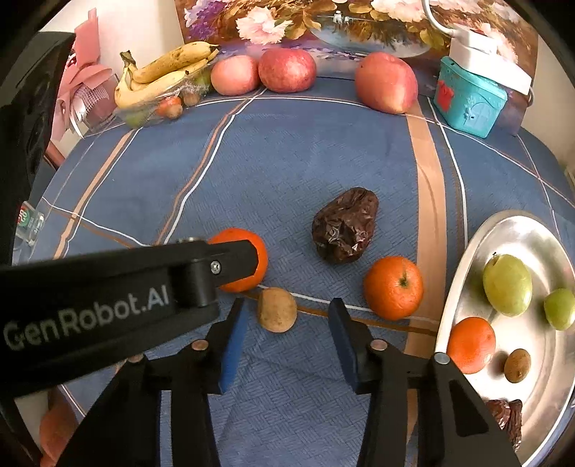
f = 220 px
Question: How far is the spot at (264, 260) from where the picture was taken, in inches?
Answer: The spot at (264, 260) sits 5.1 in from the camera.

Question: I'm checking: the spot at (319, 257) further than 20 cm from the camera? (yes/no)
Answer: No

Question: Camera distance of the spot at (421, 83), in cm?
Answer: Seen from the camera, the spot at (421, 83) lies at a depth of 20.4 cm.

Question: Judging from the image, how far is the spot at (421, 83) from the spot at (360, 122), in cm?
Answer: The direct distance between the spot at (421, 83) and the spot at (360, 122) works out to 16.1 cm.

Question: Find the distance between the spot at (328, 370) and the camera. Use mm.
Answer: In camera coordinates, the spot at (328, 370) has a depth of 113 mm.

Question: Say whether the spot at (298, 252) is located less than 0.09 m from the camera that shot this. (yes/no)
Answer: No

